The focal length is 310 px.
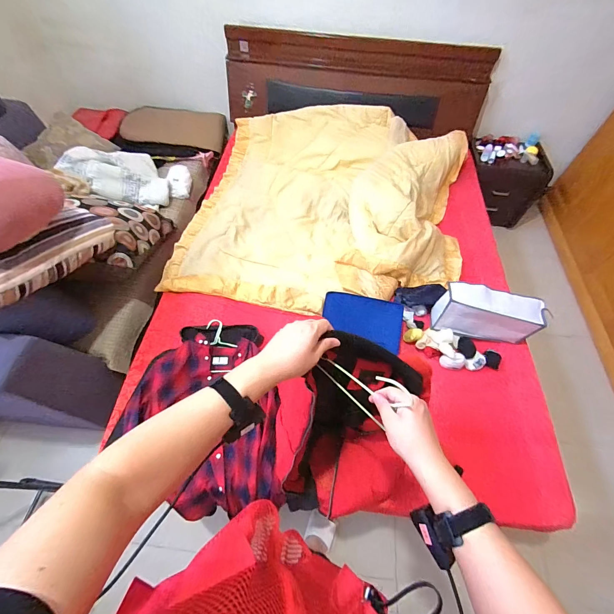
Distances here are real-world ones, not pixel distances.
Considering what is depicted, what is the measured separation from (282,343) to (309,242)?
104.6cm

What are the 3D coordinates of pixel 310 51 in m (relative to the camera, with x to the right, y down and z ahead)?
(0.022, -1.590, 1.903)

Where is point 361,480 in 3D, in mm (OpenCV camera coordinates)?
(157, 499, 881)

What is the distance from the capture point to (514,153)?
6.481 ft

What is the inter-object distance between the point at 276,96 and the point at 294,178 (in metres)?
0.88

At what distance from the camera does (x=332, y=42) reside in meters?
1.86

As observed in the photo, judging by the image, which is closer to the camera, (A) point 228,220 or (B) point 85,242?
(B) point 85,242

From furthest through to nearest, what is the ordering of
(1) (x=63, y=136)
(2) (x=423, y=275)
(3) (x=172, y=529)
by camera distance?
(1) (x=63, y=136) → (2) (x=423, y=275) → (3) (x=172, y=529)

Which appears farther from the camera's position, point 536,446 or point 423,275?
point 423,275

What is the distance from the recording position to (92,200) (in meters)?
1.31

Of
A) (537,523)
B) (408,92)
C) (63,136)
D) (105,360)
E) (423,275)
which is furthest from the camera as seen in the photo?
(408,92)

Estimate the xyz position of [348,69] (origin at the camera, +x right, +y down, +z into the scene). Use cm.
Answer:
(26.1, -151.3, 194.4)

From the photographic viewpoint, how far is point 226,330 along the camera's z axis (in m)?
1.21

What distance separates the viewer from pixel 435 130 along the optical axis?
6.474ft

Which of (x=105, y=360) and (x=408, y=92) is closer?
(x=105, y=360)

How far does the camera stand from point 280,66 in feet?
6.38

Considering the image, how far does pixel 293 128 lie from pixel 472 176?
1.11 metres

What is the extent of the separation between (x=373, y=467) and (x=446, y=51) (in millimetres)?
2206

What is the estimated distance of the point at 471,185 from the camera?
1.77 metres

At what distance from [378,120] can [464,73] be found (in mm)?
538

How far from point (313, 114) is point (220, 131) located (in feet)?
3.08

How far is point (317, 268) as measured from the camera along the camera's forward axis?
54.14 inches

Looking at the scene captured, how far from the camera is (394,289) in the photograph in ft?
4.29
